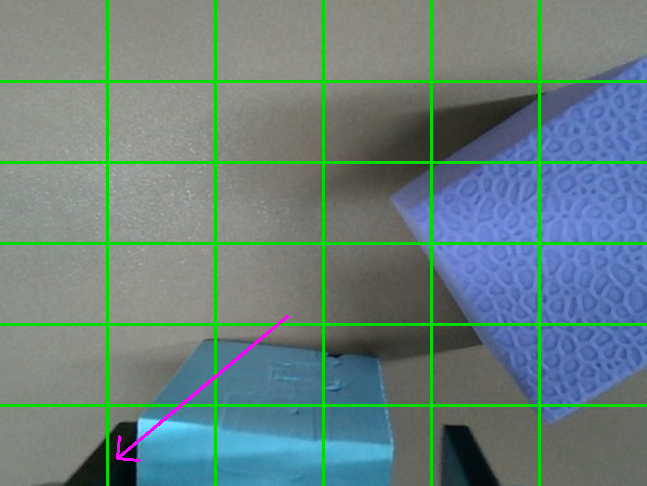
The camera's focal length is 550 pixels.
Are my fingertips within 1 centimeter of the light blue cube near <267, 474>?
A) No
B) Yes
A
